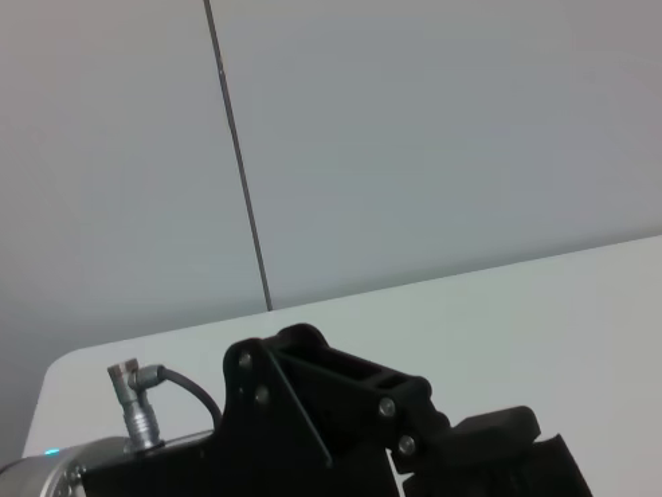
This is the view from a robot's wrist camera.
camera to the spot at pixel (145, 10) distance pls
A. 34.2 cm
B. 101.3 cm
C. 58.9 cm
C.
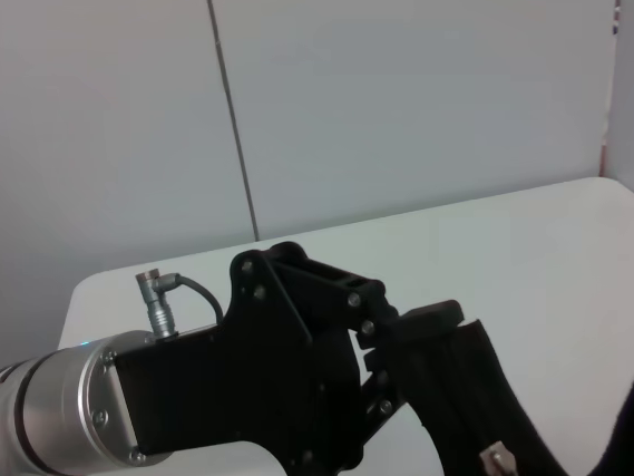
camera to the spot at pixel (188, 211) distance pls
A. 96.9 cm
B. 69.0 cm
B.
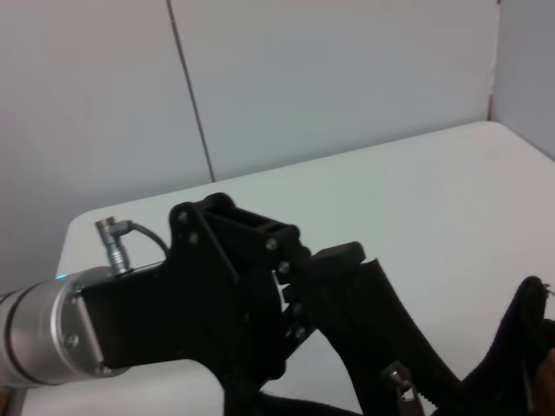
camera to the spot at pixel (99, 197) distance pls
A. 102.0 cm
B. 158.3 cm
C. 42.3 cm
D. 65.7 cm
D.
